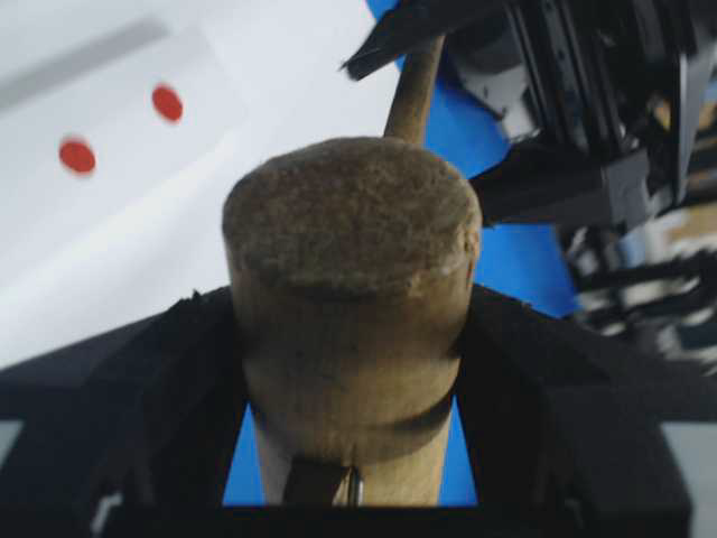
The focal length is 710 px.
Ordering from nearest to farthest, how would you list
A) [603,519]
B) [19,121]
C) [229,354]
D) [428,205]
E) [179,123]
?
1. [603,519]
2. [428,205]
3. [229,354]
4. [19,121]
5. [179,123]

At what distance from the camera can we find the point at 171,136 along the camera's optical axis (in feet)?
1.107

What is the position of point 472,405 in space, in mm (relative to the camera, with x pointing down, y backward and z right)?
(26, -132, 23)

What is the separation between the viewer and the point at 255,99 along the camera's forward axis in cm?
42.3

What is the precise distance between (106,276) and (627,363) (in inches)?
10.36

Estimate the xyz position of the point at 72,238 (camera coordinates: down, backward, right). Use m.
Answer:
(-0.011, -0.291, -0.112)

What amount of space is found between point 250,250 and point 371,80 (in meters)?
0.454

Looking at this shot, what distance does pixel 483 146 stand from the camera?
66.7 cm

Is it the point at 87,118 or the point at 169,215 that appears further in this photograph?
the point at 169,215

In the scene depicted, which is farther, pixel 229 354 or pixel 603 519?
pixel 229 354

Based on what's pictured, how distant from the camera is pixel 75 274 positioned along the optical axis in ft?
1.006

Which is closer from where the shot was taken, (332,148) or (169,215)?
(332,148)

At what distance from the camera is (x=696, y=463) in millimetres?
87

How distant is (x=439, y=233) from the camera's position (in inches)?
3.93

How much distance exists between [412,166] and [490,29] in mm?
523

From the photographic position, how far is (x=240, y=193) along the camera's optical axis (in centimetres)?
10.7

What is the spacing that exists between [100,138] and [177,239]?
0.068 meters

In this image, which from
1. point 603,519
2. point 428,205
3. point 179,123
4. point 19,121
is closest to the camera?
point 603,519

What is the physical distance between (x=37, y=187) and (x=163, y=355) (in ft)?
0.660

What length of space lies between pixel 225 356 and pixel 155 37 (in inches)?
11.24

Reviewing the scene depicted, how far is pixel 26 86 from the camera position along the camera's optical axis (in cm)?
29.8

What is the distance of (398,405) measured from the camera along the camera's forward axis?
0.362 feet

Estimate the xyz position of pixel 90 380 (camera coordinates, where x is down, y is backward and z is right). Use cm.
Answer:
(1.5, -9.6, -3.4)
